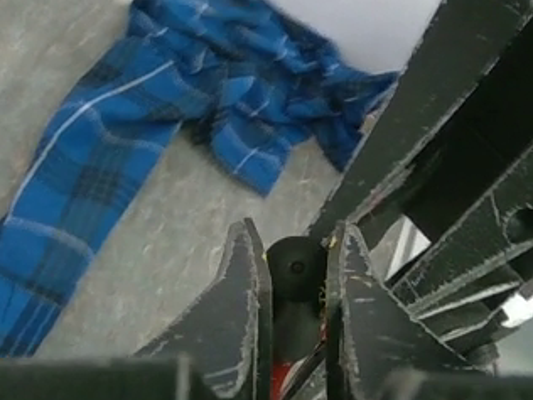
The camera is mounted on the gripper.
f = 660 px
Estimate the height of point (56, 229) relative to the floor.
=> 6.3 centimeters
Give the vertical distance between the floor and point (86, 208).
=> 5.8 centimeters
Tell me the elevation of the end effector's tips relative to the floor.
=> 42.7 centimeters
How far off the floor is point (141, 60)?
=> 6.4 centimeters
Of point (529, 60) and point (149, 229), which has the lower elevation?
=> point (149, 229)
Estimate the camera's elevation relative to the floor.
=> 54.4 centimeters
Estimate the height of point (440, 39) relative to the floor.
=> 46.1 centimeters
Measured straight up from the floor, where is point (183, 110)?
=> 5.1 centimeters
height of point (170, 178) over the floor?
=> 0.0 centimeters
